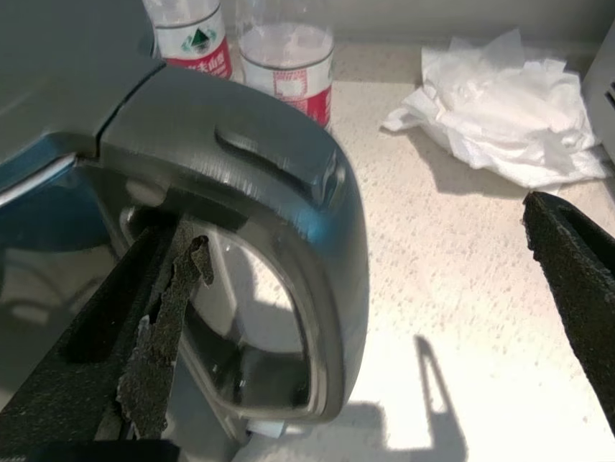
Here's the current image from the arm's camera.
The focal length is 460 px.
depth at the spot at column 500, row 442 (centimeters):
26.7
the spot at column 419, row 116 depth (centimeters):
40.7
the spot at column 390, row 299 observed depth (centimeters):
32.7
